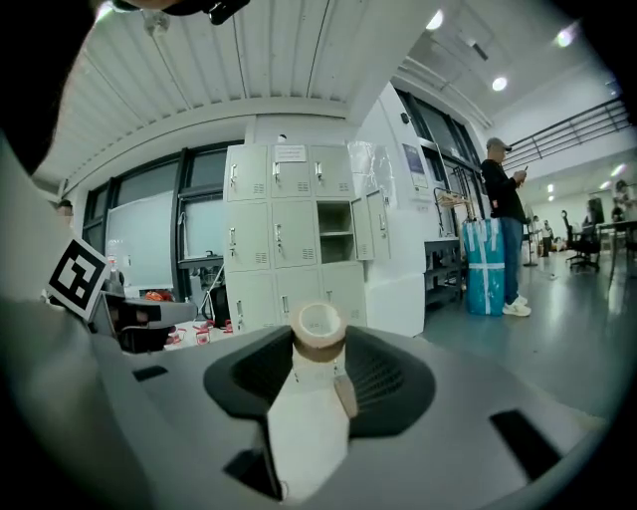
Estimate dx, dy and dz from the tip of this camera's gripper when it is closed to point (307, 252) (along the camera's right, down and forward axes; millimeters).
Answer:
(-64, -57, 829)

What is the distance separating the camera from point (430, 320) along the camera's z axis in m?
1.187

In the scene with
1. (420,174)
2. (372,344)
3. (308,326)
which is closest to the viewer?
(372,344)

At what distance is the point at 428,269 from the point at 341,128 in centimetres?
199.7

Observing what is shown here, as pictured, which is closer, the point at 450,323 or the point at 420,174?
the point at 450,323

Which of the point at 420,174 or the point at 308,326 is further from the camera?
the point at 420,174

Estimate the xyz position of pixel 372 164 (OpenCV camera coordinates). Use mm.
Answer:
(457, -742, 1118)

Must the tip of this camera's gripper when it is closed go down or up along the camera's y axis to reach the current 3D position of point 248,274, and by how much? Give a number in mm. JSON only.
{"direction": "down", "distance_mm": 77}

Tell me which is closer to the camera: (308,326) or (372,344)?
(372,344)

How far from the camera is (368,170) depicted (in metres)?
1.105

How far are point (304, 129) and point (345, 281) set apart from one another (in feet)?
5.537

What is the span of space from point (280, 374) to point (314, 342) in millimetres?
33

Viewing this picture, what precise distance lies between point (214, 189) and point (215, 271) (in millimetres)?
918

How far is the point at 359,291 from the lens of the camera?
0.996 meters

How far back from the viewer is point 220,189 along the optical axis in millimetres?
1428

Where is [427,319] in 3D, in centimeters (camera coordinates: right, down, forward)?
(107.2, 65.0, 121.7)

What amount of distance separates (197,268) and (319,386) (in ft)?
5.453

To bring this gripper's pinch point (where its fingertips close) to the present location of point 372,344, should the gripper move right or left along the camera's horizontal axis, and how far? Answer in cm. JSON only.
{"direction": "right", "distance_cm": 3.9}

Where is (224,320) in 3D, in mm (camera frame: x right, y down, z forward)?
(-833, 596, 1143)

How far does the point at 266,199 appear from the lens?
0.897 meters

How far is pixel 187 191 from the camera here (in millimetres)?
1341

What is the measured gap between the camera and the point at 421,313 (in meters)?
1.022

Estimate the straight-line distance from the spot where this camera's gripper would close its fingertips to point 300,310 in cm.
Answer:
1.5

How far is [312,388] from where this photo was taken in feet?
2.940

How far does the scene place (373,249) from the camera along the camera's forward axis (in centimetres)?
88.5

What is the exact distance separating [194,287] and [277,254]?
140.4cm

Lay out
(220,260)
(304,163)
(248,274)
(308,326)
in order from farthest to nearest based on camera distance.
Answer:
1. (220,260)
2. (304,163)
3. (248,274)
4. (308,326)
